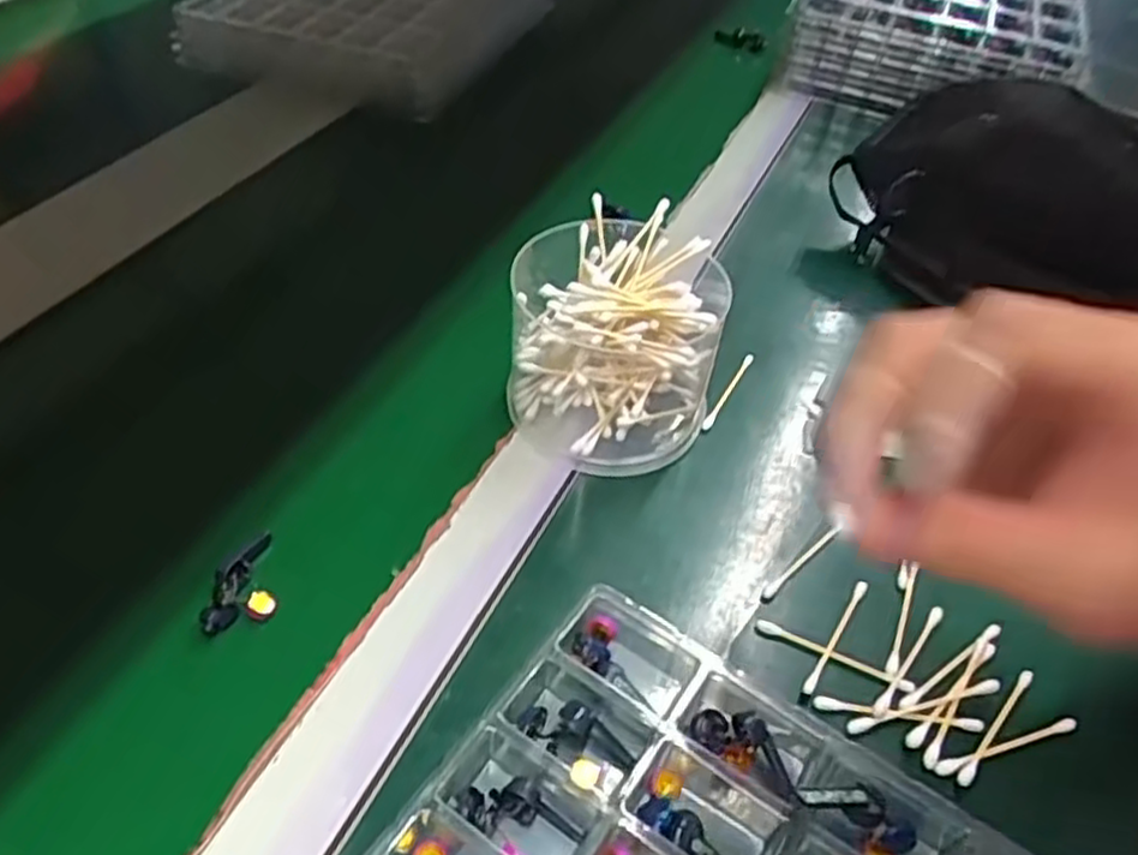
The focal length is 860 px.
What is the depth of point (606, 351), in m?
0.417
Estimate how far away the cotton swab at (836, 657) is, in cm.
38.0
